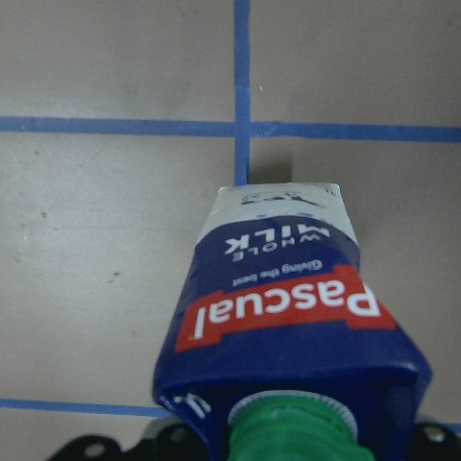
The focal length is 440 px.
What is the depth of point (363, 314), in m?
0.12
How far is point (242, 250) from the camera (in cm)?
16.8
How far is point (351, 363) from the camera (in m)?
0.11
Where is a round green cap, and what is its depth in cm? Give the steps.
Pixel: (276, 424)
Endpoints: (230, 425), (355, 425)
Size in pixels = 355 - 230 = 125 px
Physical size: about 3.2 cm
Distance from the camera = focal length * physical size / size in pixels = 440 * 3.2 / 125 = 11.3 cm
